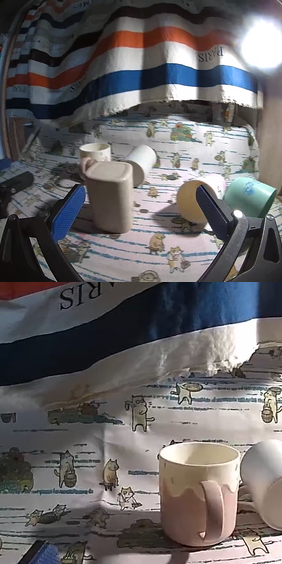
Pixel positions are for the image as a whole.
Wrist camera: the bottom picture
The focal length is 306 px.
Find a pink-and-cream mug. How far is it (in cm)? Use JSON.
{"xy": [199, 494], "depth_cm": 27.3}
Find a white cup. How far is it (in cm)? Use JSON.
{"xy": [276, 484], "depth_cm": 30.7}
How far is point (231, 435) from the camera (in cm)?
43.9
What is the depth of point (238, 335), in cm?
32.2
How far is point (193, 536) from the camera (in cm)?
28.9
